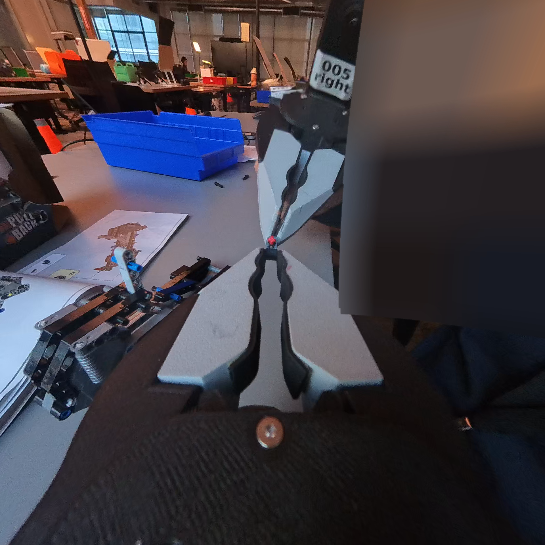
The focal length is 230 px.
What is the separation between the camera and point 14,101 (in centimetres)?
136.2

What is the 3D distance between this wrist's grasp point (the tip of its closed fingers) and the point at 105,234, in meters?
0.30

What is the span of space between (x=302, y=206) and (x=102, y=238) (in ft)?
0.99

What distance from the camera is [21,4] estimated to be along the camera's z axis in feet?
14.23

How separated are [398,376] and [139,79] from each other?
157.40 inches

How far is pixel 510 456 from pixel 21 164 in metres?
0.65

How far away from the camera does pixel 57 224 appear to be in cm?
33.3

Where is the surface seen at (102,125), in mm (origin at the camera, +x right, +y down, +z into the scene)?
(-364, -315, 490)

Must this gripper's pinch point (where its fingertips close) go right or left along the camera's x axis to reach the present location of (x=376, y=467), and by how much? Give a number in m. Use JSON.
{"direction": "right", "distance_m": 0.021}

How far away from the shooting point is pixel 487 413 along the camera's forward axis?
0.18 meters

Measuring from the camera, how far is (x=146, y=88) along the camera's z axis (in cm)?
246.6

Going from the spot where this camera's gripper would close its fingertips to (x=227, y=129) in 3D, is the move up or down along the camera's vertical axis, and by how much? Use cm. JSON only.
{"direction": "up", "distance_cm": 36.5}

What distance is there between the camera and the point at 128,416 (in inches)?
2.20

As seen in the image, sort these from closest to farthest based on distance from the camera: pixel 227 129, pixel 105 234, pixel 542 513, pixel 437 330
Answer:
pixel 542 513 < pixel 437 330 < pixel 105 234 < pixel 227 129

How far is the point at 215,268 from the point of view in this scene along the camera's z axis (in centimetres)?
26.1

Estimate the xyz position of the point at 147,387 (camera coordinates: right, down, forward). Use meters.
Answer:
(-0.034, 0.031, 0.062)

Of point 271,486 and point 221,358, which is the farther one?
point 221,358

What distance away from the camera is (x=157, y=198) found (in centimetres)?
43.3

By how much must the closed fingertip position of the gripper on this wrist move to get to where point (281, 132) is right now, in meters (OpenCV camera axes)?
(0.007, -0.098, 0.032)

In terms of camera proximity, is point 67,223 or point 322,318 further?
point 67,223

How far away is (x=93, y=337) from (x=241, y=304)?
10.1 centimetres

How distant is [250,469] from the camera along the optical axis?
0.146 feet

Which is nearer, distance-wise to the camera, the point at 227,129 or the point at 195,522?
the point at 195,522

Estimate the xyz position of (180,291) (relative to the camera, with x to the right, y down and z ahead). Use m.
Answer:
(-0.084, 0.018, 0.209)

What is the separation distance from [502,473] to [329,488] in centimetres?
21.7

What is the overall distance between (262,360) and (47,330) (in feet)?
0.46

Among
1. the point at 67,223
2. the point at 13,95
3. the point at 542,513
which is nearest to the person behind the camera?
the point at 542,513
